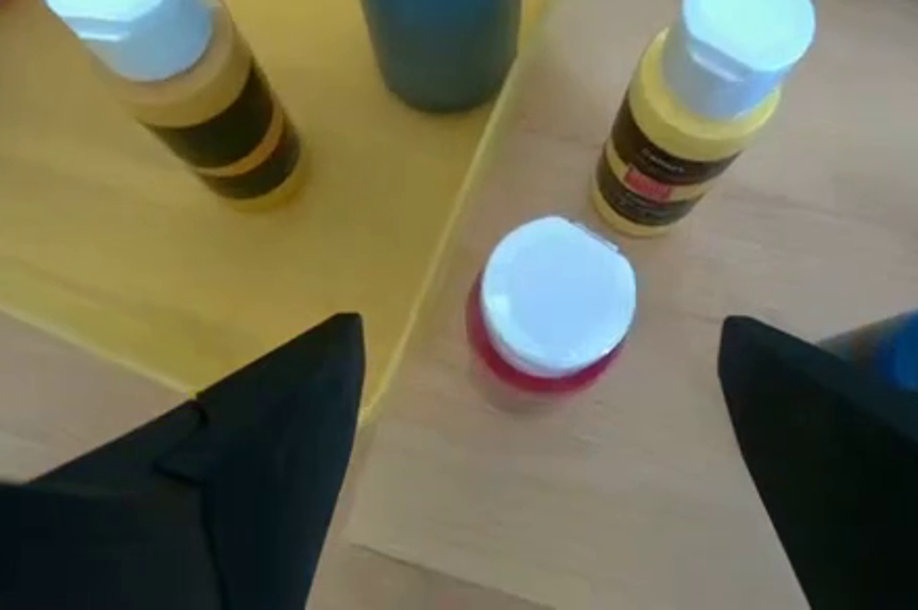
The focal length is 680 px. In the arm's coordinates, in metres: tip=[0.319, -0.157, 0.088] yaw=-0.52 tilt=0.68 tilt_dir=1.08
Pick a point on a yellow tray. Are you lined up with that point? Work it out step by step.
Yellow tray: pixel (74, 255)
Going straight down, the gripper lands at: (548, 351)
Offset right in the image ≈ -0.148 m
Offset up in the image ≈ 0.045 m
Image right, in the arm's axes = (cos(yaw), sin(yaw)) = (cos(-0.52), sin(-0.52)) = (0.868, -0.497)
Image up, in the arm's axes = (-sin(yaw), cos(yaw)) = (0.497, 0.868)
Move = offset right · image right + offset up · image up = -0.148 · (0.868, -0.497) + 0.045 · (0.497, 0.868) = (-0.106, 0.113) m
Target = tip + move = (0.319, -0.157) + (-0.106, 0.113) = (0.213, -0.044) m
Distance to move = √((-0.106)² + 0.113²) = 0.155 m
Lined up (within 0.02 m)? 0.155 ≥ 0.02, so no
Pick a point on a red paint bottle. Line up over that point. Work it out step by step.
Red paint bottle: pixel (553, 301)
Going straight down, the gripper lands at: (548, 351)
Offset right in the image ≈ 0.001 m
Offset up in the image ≈ 0.009 m
Image right, in the arm's axes = (cos(yaw), sin(yaw)) = (cos(-0.52), sin(-0.52)) = (0.868, -0.497)
Image up, in the arm's axes = (-sin(yaw), cos(yaw)) = (0.497, 0.868)
Move = offset right · image right + offset up · image up = 0.001 · (0.868, -0.497) + 0.009 · (0.497, 0.868) = (0.005, 0.007) m
Target = tip + move = (0.319, -0.157) + (0.005, 0.007) = (0.324, -0.150) m
Distance to move = √(0.005² + 0.007²) = 0.009 m
Already lined up (within 0.02 m)? 0.009 < 0.02, so yes
